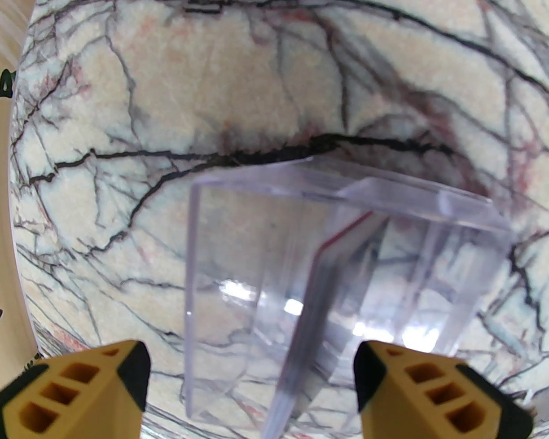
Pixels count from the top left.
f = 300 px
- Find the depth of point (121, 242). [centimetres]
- 15.6 centimetres
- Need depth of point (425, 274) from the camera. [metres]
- 0.129 metres
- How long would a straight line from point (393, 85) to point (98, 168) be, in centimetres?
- 15.5 centimetres
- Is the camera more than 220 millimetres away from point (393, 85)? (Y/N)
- N
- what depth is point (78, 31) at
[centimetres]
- 12.2 centimetres
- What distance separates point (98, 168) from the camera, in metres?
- 0.145 metres
